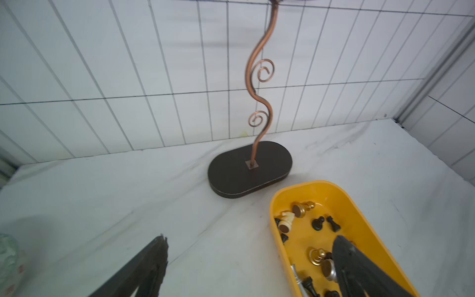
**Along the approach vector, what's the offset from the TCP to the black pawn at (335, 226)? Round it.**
0.16 metres

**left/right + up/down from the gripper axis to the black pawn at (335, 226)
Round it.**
right 0.18 metres, down 0.18 metres

